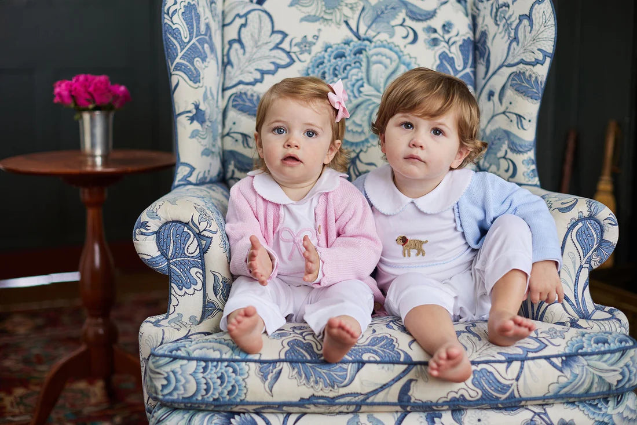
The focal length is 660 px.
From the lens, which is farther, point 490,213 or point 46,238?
point 46,238

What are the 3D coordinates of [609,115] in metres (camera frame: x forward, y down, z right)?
(2.94, -0.43, 1.30)

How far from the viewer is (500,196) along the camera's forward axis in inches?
59.3

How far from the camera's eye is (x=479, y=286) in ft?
4.76

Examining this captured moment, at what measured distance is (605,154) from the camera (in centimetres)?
281

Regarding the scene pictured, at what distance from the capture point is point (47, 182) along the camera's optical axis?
10.1 ft

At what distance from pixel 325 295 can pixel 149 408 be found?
42 cm

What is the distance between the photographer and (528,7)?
1.74m

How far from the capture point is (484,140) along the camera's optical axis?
1.85 metres

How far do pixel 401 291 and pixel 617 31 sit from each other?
2063 mm

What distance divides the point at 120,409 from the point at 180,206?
900 mm

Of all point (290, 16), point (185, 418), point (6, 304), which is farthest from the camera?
point (6, 304)

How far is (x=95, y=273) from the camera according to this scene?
78.0 inches

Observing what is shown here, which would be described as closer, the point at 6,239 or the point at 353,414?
the point at 353,414

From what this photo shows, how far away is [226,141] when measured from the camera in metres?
1.84

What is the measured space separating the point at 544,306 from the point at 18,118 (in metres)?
2.50

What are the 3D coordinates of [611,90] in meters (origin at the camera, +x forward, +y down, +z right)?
(2.92, -0.54, 1.29)

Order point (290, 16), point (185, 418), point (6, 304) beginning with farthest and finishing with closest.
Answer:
point (6, 304) → point (290, 16) → point (185, 418)

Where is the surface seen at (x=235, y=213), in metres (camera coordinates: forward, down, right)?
(1.48, 0.00, -0.19)

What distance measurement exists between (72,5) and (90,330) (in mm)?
1674

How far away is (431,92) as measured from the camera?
143cm

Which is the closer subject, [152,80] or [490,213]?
[490,213]

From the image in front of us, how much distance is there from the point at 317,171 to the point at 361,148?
356mm
